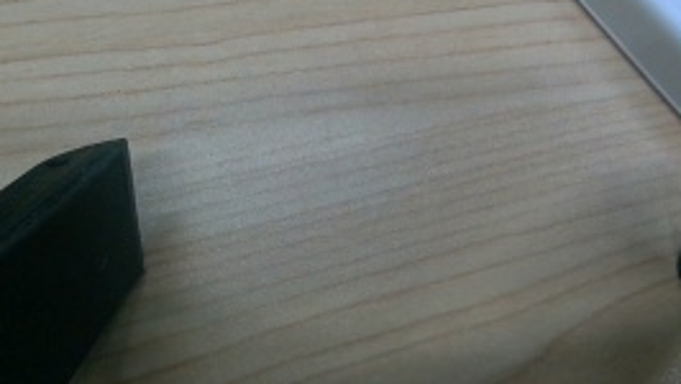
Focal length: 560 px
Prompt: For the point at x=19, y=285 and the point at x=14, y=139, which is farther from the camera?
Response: The point at x=14, y=139

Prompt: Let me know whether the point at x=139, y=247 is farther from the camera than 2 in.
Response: Yes

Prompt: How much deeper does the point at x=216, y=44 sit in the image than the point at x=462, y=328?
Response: 0.8 in

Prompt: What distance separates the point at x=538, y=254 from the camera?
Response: 3.9 in

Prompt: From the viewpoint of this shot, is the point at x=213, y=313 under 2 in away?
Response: No

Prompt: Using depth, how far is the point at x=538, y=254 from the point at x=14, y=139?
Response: 4.0 in

